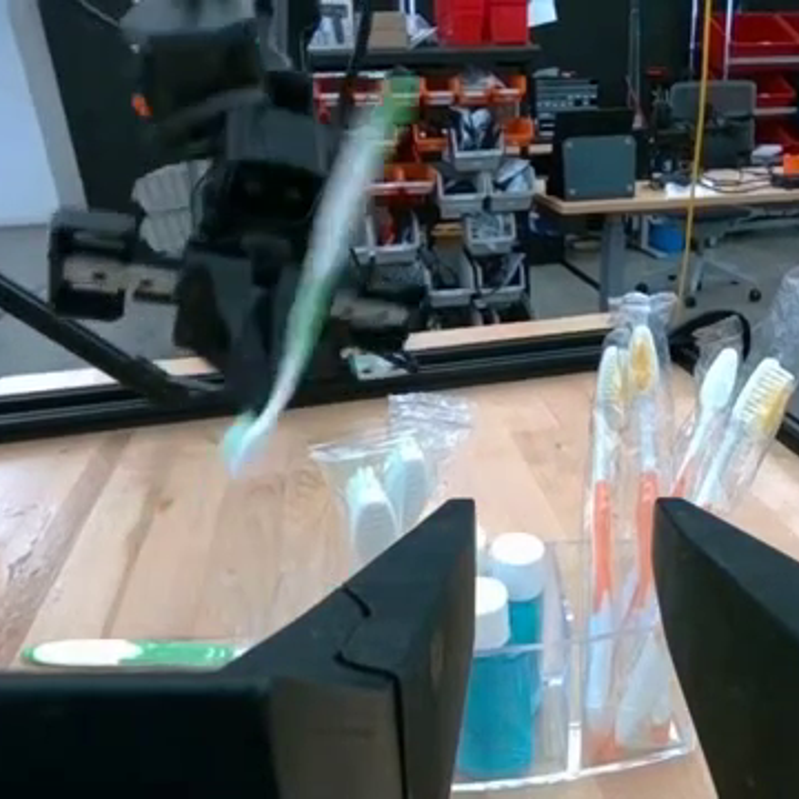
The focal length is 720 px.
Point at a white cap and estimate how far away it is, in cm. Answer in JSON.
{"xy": [518, 551], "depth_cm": 30.5}
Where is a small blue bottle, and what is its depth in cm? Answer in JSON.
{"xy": [498, 722], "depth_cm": 29.5}
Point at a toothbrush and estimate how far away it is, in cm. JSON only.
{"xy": [316, 278], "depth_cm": 35.2}
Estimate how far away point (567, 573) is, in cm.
43.8
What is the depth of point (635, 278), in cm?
373.3
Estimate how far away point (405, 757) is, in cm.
6.2
